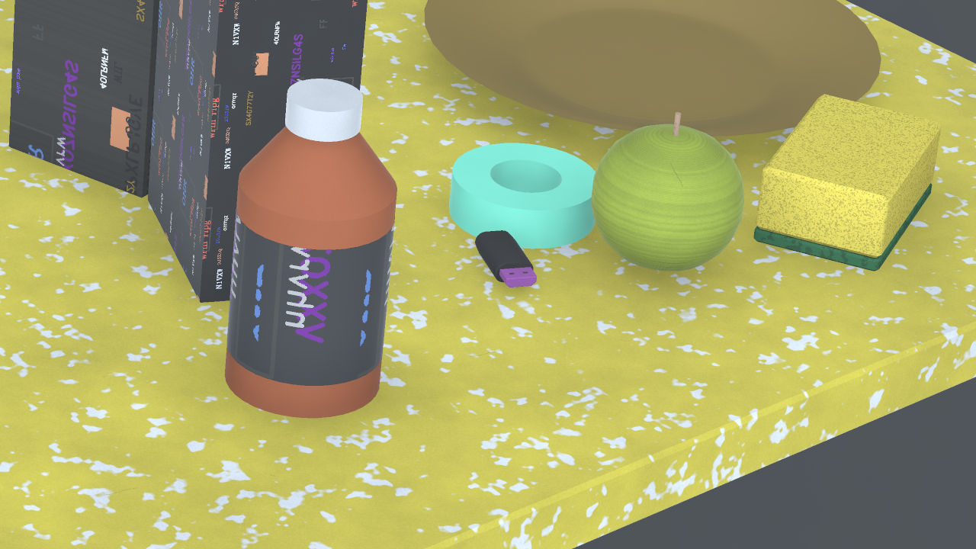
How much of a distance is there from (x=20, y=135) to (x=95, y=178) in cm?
4.3

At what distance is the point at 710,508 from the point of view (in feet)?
8.601

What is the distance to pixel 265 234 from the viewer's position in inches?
64.14

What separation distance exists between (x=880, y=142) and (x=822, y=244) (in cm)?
6.0

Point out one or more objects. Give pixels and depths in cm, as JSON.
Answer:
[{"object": "plate", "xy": [661, 58], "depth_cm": 198.6}]

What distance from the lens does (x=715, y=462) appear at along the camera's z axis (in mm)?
1691

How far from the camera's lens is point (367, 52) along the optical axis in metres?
1.971

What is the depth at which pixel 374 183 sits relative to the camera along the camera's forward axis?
1.633 m

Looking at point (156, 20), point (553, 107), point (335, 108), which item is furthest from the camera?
point (553, 107)

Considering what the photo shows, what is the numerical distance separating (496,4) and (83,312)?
1.192 feet

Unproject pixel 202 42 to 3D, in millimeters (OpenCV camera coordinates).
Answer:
(-118, -96, 1703)

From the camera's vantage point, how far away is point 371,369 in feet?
5.476

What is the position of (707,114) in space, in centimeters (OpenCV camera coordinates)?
(10.3, -7.5, 193.6)

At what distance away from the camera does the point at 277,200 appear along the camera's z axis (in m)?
1.623

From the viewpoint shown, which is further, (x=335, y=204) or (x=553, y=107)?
(x=553, y=107)

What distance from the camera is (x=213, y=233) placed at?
1.723 m

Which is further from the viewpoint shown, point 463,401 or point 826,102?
point 826,102

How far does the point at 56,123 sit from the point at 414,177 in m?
0.163
